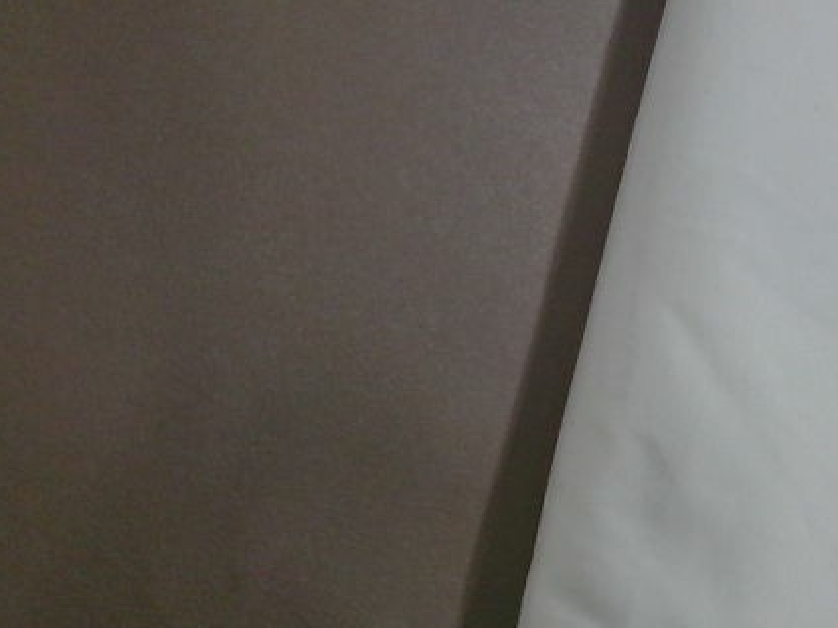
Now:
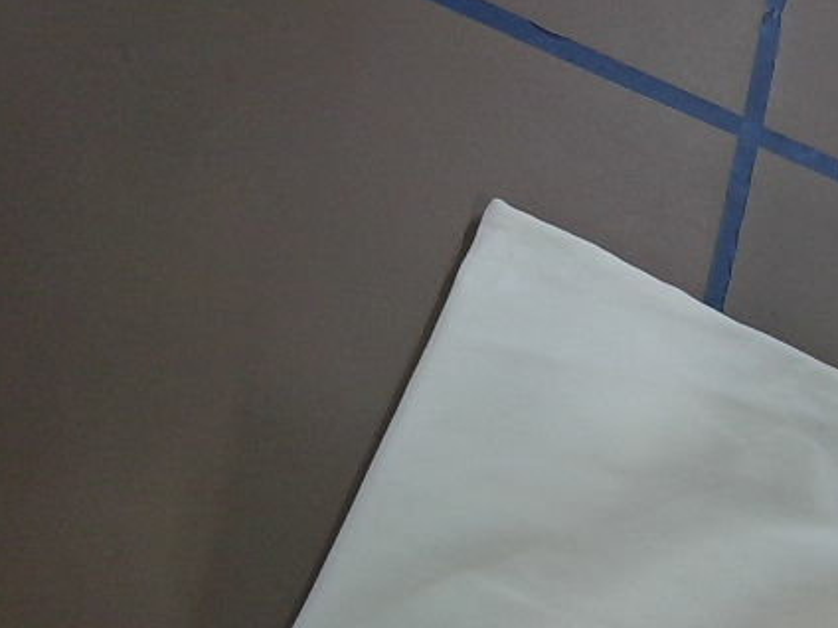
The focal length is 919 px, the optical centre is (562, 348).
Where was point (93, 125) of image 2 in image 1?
out of view
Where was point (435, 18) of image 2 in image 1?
out of view
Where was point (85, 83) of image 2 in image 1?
out of view
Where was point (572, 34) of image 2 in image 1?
out of view
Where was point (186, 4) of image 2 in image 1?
out of view
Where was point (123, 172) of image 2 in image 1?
out of view
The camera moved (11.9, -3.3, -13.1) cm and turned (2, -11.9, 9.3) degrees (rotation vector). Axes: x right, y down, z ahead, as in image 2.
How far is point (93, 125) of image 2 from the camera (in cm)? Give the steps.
Match in image 1: out of view, so can't triangulate
Depth by eye ≈ 30.2 cm
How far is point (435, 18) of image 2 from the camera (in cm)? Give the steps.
Match in image 1: out of view, so can't triangulate
Depth by eye ≈ 35.0 cm
